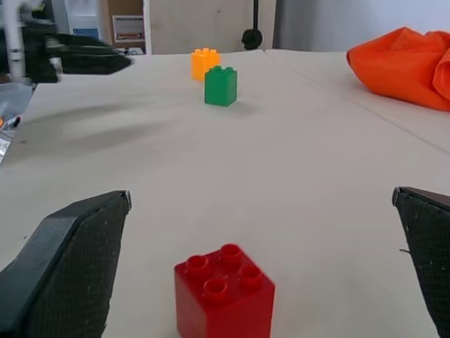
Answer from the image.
Using screen coordinates where y increases downward, is the dy needed to move a cursor from the red cube near 225,296 to the small yellow-orange studded plastic cube near 205,59 positive or negative? negative
Does the green plastic cube near 220,84 fall short of being as far from the camera as the red cube near 225,296? no
Would the green plastic cube near 220,84 lead if the green plastic cube near 220,84 and the red cube near 225,296 got reeled in toward the camera together? no
